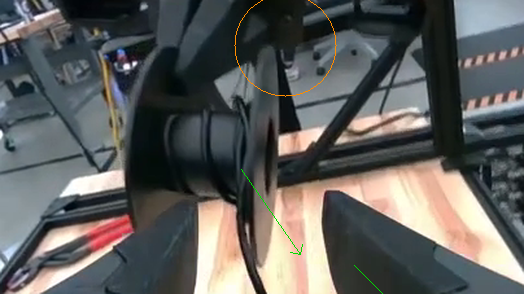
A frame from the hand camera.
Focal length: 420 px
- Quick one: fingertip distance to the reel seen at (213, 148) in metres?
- roughly 0.032 m
